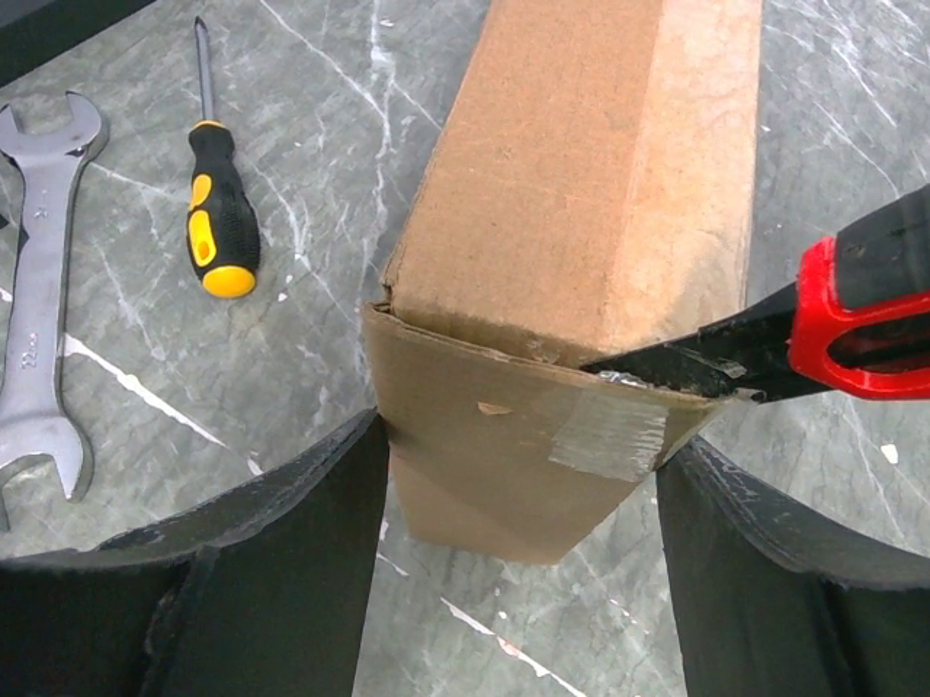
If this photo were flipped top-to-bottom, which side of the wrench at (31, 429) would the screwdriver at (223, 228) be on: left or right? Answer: right
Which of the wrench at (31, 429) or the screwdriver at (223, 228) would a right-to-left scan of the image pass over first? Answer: the screwdriver
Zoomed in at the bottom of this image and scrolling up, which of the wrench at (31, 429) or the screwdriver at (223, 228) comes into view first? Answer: the wrench
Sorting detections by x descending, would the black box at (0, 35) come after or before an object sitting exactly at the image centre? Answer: after
